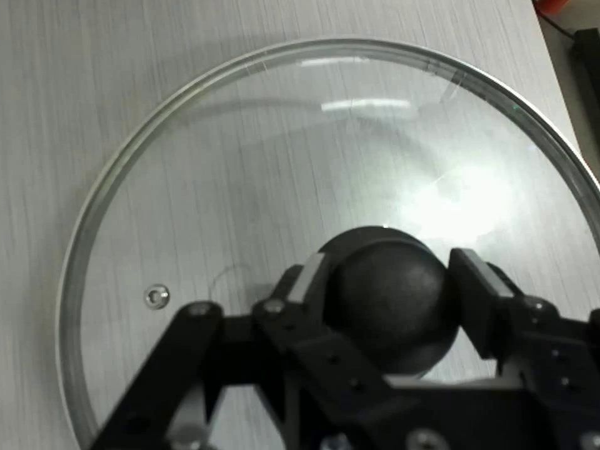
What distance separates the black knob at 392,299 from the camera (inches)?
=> About 5.9in from the camera.
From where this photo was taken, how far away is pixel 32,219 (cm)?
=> The camera is 22.5cm from pixel 32,219.
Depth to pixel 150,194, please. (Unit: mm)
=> It's roughly 228mm from the lens.
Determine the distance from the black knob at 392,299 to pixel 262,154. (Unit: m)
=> I'd say 0.120m.
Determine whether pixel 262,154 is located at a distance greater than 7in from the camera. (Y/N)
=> Y.
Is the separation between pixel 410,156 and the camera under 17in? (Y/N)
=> Y.
